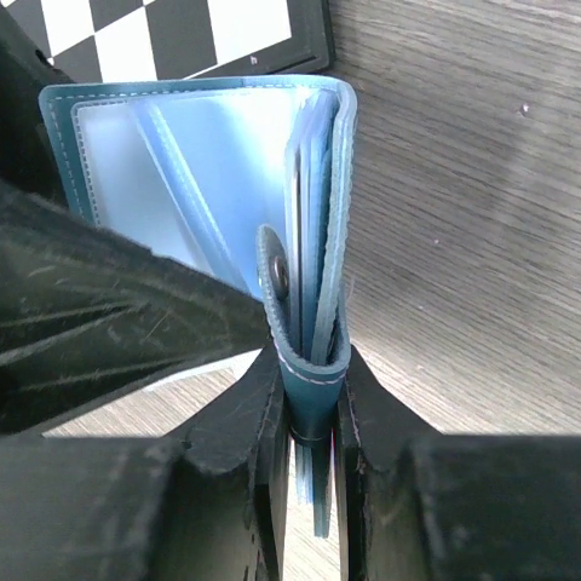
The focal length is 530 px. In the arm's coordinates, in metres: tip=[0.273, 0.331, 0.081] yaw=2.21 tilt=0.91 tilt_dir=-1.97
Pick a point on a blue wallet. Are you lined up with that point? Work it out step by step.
Blue wallet: pixel (205, 162)
Going straight down, the gripper lands at: (408, 317)
Offset right in the picture: about -0.036 m
Offset up in the picture: about 0.054 m
Picture right, in the arm's axes = (cos(yaw), sin(yaw)) = (cos(2.21), sin(2.21)) = (-0.597, 0.803)
Picture up, in the arm's axes = (-sin(yaw), cos(yaw)) = (-0.803, -0.597)
Move = offset right * picture right + offset up * picture up = -0.036 * (-0.597, 0.803) + 0.054 * (-0.803, -0.597) = (-0.022, -0.061) m
New position = tip + move = (0.273, 0.331) + (-0.022, -0.061) = (0.251, 0.270) m
Distance to move = sqrt((-0.022)^2 + (-0.061)^2) = 0.065 m
Lined up (within 0.02 m)? 0.065 >= 0.02, so no
